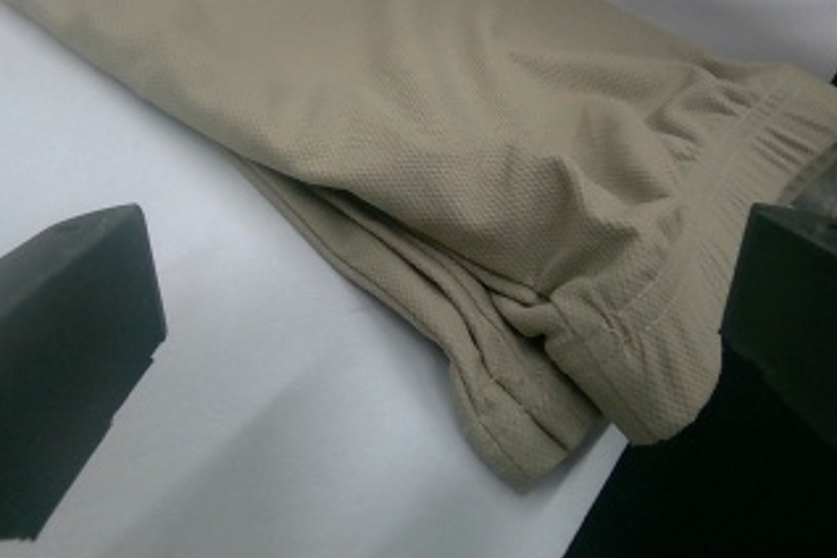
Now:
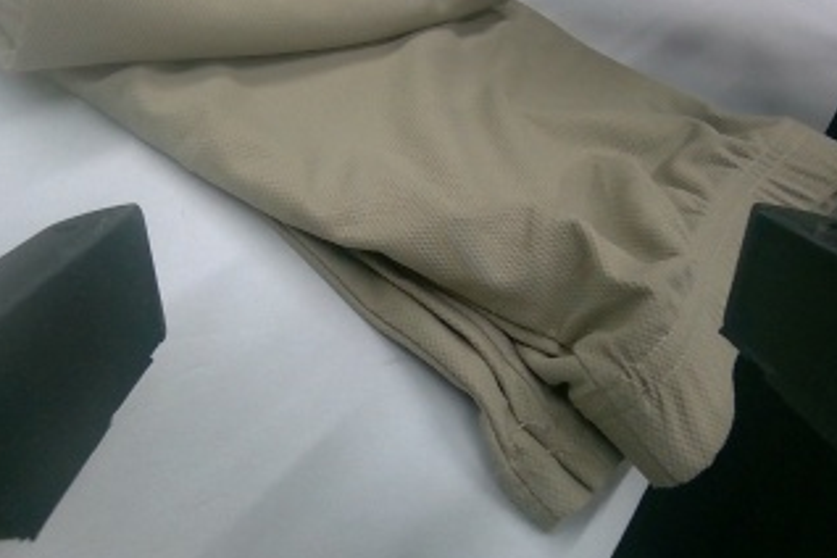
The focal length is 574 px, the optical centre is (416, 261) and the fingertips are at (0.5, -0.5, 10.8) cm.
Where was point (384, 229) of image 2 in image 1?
[351, 165]
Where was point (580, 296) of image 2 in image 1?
[560, 239]
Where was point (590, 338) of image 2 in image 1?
[570, 285]
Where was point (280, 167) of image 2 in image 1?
[240, 95]
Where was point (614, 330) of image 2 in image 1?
[596, 275]
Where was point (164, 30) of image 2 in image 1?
out of view
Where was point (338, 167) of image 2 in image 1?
[304, 97]
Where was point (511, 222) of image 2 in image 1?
[490, 161]
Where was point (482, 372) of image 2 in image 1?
[454, 321]
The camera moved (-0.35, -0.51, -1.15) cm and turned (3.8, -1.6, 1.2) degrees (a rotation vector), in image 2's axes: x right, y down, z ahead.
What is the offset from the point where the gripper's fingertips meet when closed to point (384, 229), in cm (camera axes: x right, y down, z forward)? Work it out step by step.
Same point in image 1: (351, 165)
Lens distortion: small
With the camera's turn undone = (351, 165) rotated by (-3.8, 1.6, -1.2) degrees = (366, 205)
Shift in y = 205 - 229 = -24 px
Pixels from centre = 205 - 261 = -56 px
Depth = (focal length * move down - pixels from centre * move ahead) / shift = (574 * (-0.51) - (-56) * (-1.15)) / (-24) = (-292.74 - 64.4) / (-24) = -357.14 / (-24) = 14.9 cm
Right of the camera = (x - centre x) * depth / focal length = (384 - 416) * 14.9 / 574 = -0.8 cm
Down from the camera = (y - centre y) * depth / focal length = (229 - 261) * 14.9 / 574 = -0.8 cm
From the fingertips = (right, down, depth) - fingertips = (-0.8, -0.8, 14.9) - (0.5, -0.5, 10.8) = (-1.3, -0.3, 4.1) cm
Between the fingers? no
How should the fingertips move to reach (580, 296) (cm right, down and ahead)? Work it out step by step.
Same point in image 1: (560, 239)
Lens distortion: small
With the camera's turn undone = (560, 239) rotated by (-3.8, 1.6, -1.2) degrees = (577, 274)
Shift in y = 274 - 296 = -22 px
Pixels from centre = 274 - 261 = 13 px
Depth = (focal length * move down - pixels from centre * move ahead) / shift = (574 * (-0.51) - 13 * (-1.15)) / (-22) = (-292.74 - (-14.95)) / (-22) = -277.79 / (-22) = 12.6 cm
Right of the camera = (x - centre x) * depth / focal length = (580 - 416) * 12.6 / 574 = 3.6 cm
Down from the camera = (y - centre y) * depth / focal length = (296 - 261) * 12.6 / 574 = 0.8 cm
From the fingertips = (right, down, depth) - fingertips = (3.6, 0.8, 12.6) - (0.5, -0.5, 10.8) = (3.1, 1.3, 1.8) cm
Between the fingers? maybe
